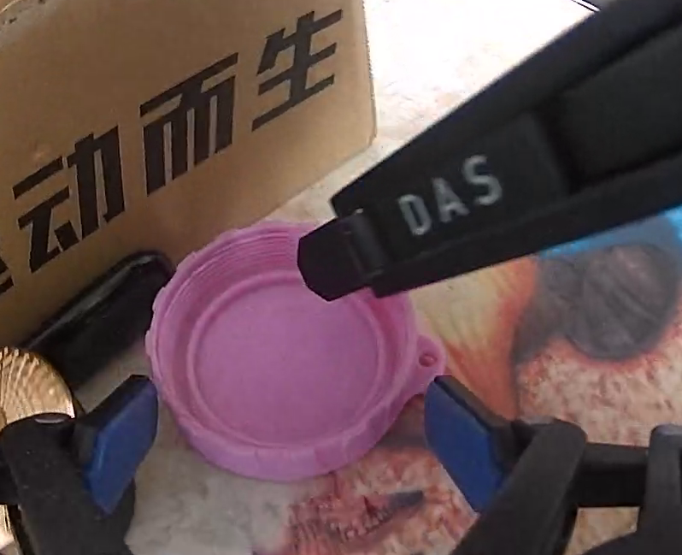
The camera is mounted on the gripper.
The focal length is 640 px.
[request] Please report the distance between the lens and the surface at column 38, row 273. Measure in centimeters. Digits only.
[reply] 17.2
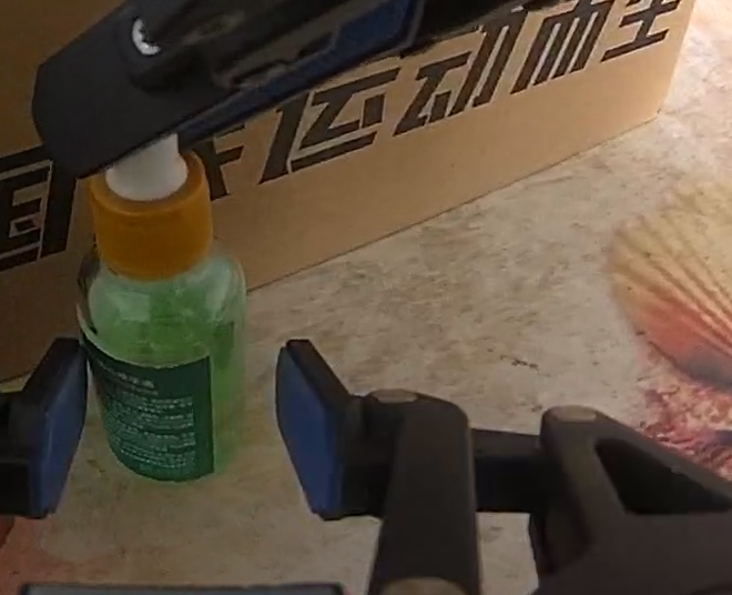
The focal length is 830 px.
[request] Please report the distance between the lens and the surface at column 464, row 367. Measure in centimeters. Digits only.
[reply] 21.6
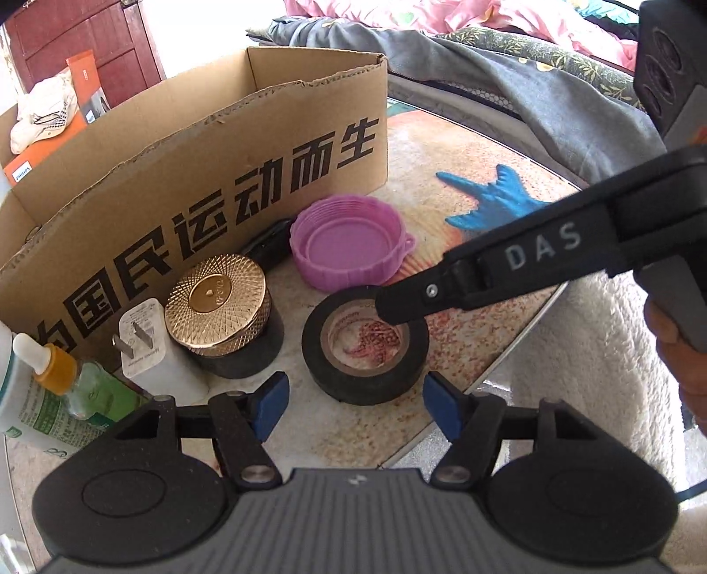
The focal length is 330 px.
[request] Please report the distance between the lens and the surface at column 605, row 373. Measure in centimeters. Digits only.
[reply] 18.0
